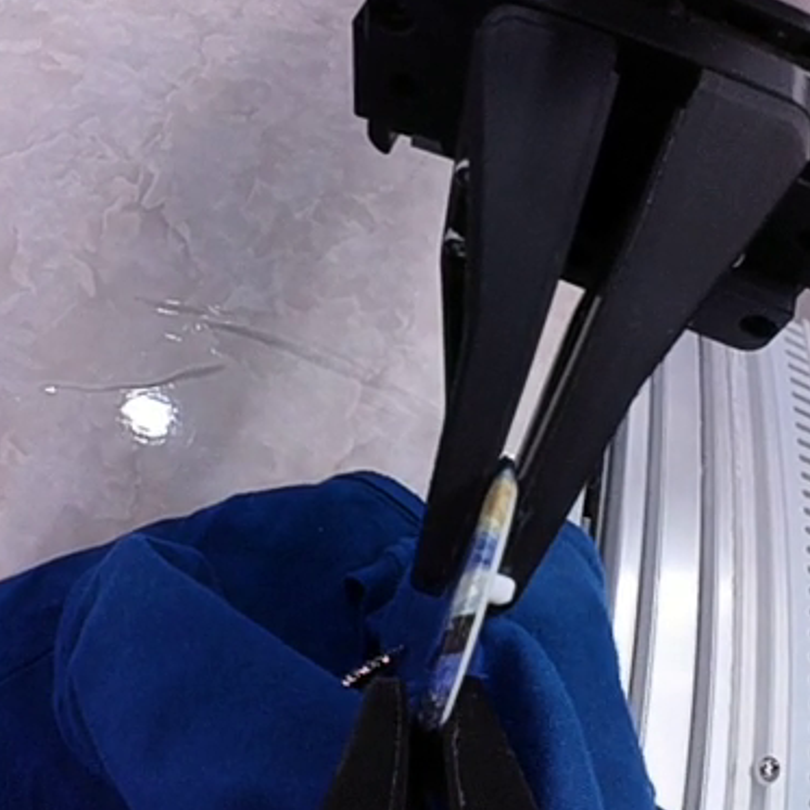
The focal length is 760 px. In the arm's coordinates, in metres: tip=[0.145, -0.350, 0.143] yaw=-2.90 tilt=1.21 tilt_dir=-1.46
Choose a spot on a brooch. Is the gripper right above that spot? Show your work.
Brooch: pixel (472, 617)
Where the gripper would land: (411, 711)
Error right in the picture ≈ 0.002 m
Error up in the picture ≈ 0.007 m
Picture right, in the arm's axes = (cos(yaw), sin(yaw)) = (cos(-2.90), sin(-2.90)) = (-0.971, -0.239)
Picture up, in the arm's axes = (-sin(yaw), cos(yaw)) = (0.239, -0.971)
Move = error right × picture right + error up × picture up = 0.002 × (-0.971, -0.239) + 0.007 × (0.239, -0.971) = (0.000, -0.007) m
New position = tip + move = (0.145, -0.350) + (0.000, -0.007) = (0.145, -0.357) m
Distance to move = √(0.000² + (-0.007)²) = 0.007 m
Lined up (within 0.02 m)? 0.007 < 0.02, so yes
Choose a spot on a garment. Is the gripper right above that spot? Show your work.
Garment: pixel (42, 715)
Where the gripper would land: (411, 711)
Error right in the picture ≈ -0.064 m
Error up in the picture ≈ 0.014 m
Picture right, in the arm's axes = (cos(yaw), sin(yaw)) = (cos(-2.90), sin(-2.90)) = (-0.971, -0.239)
Picture up, in the arm's axes = (-sin(yaw), cos(yaw)) = (0.239, -0.971)
Move = error right × picture right + error up × picture up = -0.064 × (-0.971, -0.239) + 0.014 × (0.239, -0.971) = (0.065, 0.002) m
New position = tip + move = (0.145, -0.350) + (0.065, 0.002) = (0.210, -0.348) m
Distance to move = √(0.065² + 0.002²) = 0.065 m
Lined up (within 0.02 m)? 0.065 ≥ 0.02, so no
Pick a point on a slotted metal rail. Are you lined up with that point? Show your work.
Slotted metal rail: pixel (737, 520)
Where the gripper would land: (411, 711)
Error right in the picture ≈ 0.194 m
Error up in the picture ≈ 0.119 m
Picture right, in the arm's axes = (cos(yaw), sin(yaw)) = (cos(-2.90), sin(-2.90)) = (-0.971, -0.239)
Picture up, in the arm's axes = (-sin(yaw), cos(yaw)) = (0.239, -0.971)
Move = error right × picture right + error up × picture up = 0.194 × (-0.971, -0.239) + 0.119 × (0.239, -0.971) = (-0.160, -0.162) m
New position = tip + move = (0.145, -0.350) + (-0.160, -0.162) = (-0.015, -0.512) m
Distance to move = √((-0.160)² + (-0.162)²) = 0.228 m
Lined up (within 0.02 m)? 0.228 ≥ 0.02, so no
